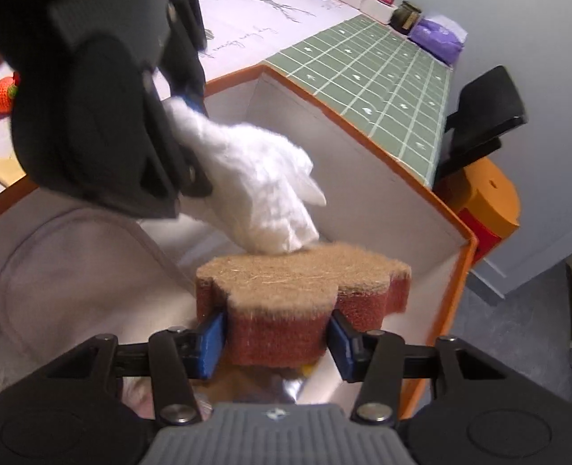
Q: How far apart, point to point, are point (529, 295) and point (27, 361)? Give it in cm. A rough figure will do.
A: 217
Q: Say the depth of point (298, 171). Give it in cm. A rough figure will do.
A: 18
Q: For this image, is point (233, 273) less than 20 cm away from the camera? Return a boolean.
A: True
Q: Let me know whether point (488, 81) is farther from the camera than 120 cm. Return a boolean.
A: False
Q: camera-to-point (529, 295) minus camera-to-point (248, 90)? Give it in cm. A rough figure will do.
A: 132
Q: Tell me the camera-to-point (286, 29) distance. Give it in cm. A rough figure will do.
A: 56
